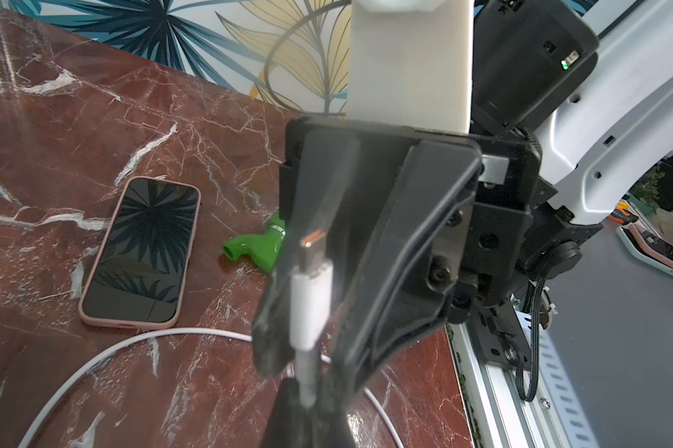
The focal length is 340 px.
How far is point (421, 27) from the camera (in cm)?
11.3
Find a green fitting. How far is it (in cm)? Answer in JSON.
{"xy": [255, 247], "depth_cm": 33.7}
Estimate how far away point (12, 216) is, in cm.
29.6
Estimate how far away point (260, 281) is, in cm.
33.6
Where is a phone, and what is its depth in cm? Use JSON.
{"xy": [142, 258], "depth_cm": 30.1}
